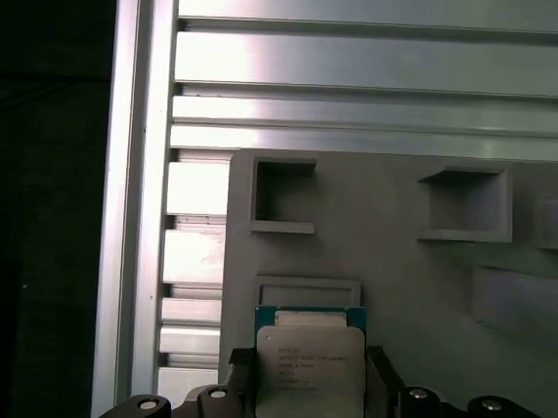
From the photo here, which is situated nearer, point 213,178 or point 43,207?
point 213,178

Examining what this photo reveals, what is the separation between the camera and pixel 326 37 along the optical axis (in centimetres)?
23.4

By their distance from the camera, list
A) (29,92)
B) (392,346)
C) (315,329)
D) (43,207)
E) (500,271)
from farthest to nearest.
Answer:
(43,207) > (29,92) > (392,346) > (500,271) > (315,329)

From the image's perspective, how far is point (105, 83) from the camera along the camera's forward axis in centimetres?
109.5

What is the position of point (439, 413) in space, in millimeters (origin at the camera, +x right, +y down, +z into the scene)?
(42, 54, 99)

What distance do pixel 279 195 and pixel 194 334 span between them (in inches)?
3.71

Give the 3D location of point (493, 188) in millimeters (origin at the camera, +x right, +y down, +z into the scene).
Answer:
(106, -10, 187)

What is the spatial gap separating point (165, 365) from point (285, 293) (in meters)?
0.086

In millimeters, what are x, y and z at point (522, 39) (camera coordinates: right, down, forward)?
(148, -103, 231)

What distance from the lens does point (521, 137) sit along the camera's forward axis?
8.97 inches

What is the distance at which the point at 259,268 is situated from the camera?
22.0 centimetres

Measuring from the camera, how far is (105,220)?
22.9 centimetres

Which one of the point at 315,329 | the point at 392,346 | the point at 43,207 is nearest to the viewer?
the point at 315,329

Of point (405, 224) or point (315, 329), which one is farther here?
point (405, 224)

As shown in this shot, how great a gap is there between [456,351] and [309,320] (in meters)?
0.112

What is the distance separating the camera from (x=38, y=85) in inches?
40.39

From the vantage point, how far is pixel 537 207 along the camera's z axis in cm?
21.7

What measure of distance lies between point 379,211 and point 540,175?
0.318ft

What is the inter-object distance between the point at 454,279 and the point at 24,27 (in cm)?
134.6

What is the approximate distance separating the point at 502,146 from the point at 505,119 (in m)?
0.016

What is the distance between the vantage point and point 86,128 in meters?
1.104

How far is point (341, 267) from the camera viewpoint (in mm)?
219

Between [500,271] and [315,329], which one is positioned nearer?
[315,329]
